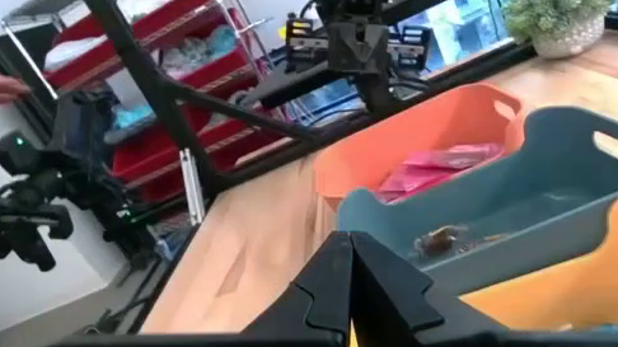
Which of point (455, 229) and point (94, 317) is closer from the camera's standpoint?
point (455, 229)

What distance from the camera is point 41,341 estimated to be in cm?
244.7

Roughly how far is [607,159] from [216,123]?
2.238 m

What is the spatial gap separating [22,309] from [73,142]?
2.664m

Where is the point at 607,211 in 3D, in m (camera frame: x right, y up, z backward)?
(0.155, -0.020, -0.211)

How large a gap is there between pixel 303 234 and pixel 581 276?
32.8 centimetres

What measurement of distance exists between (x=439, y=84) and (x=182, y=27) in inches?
74.18

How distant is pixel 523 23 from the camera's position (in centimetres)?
57.3

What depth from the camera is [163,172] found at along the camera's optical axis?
2.490 metres

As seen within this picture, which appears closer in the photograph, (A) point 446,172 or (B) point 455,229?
(B) point 455,229

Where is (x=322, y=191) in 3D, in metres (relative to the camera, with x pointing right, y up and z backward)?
(0.015, -0.019, -0.450)

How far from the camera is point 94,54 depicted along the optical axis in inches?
89.18

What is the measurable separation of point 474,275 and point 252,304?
0.259 m

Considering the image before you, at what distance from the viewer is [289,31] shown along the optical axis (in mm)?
531

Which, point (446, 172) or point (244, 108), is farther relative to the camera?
point (244, 108)

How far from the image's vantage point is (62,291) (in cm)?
271.5

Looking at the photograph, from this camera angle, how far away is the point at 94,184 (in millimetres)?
806

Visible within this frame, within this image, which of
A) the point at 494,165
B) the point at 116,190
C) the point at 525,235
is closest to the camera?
the point at 525,235

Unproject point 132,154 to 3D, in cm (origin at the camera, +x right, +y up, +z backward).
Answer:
(-108.4, 11.7, -255.8)

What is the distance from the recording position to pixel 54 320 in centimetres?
264.1

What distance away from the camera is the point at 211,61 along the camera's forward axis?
2266mm

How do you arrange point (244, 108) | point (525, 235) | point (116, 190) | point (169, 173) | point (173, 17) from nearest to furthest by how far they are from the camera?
point (525, 235)
point (244, 108)
point (116, 190)
point (173, 17)
point (169, 173)

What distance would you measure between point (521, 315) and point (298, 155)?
57.4 centimetres
